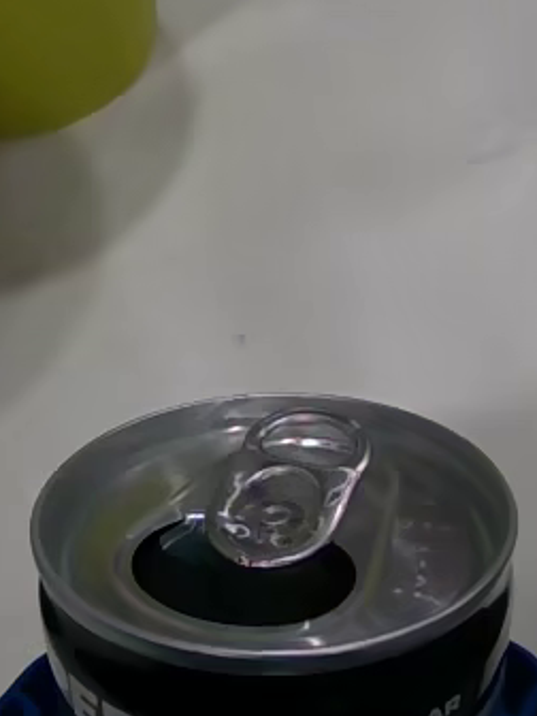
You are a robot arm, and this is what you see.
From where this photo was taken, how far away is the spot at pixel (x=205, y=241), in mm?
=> around 379 mm
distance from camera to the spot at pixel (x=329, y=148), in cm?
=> around 41.0 cm
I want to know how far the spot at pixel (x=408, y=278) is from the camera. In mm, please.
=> around 372 mm
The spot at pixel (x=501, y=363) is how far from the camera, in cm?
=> around 35.0 cm
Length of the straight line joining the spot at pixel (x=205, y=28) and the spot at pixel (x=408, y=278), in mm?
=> around 188 mm
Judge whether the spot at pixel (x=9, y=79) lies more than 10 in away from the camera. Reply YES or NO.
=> YES
